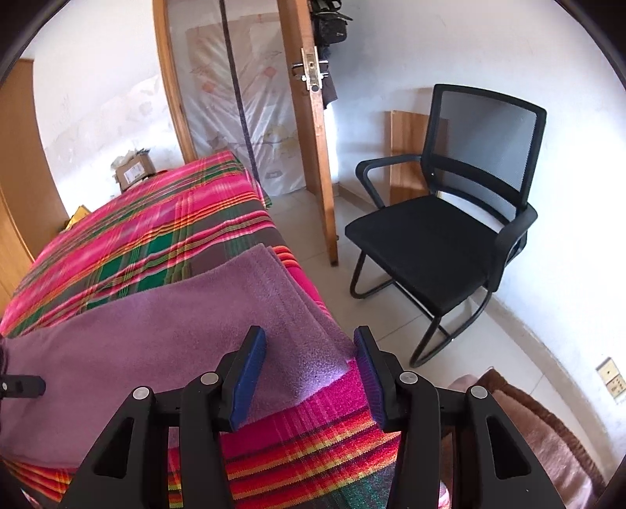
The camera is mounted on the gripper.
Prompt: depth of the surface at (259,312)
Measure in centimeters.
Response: Approx. 13.7 centimeters.

